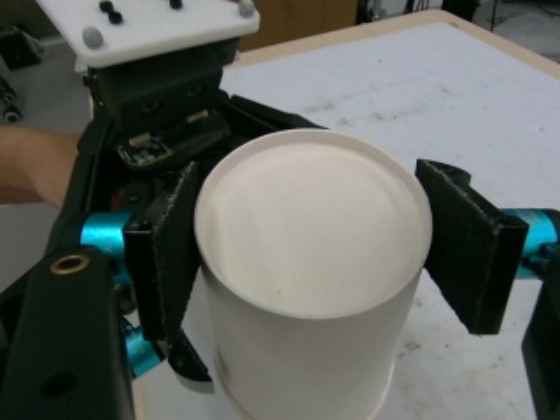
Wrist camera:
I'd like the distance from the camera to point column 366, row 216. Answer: About 8.6 centimeters.
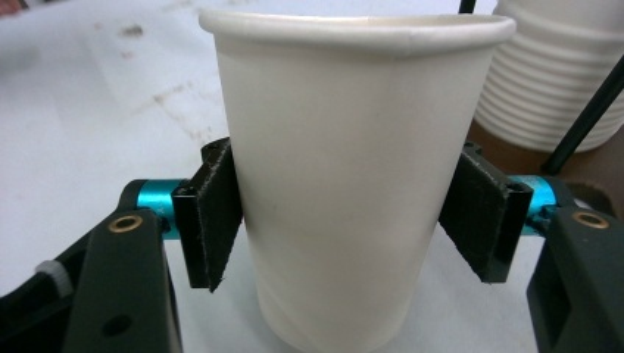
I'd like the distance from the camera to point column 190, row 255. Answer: About 6.9 centimeters.
